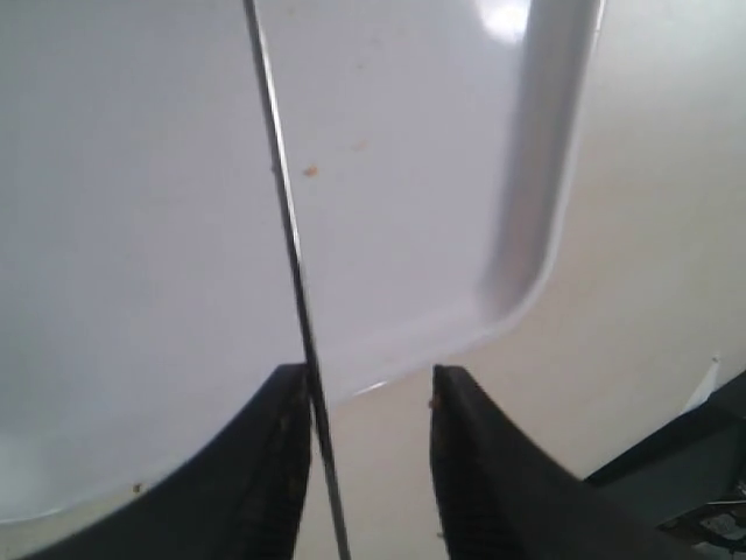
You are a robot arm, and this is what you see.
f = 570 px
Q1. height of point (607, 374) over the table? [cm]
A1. Approximately 0.0 centimeters.

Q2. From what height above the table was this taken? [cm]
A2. Approximately 12.8 centimeters.

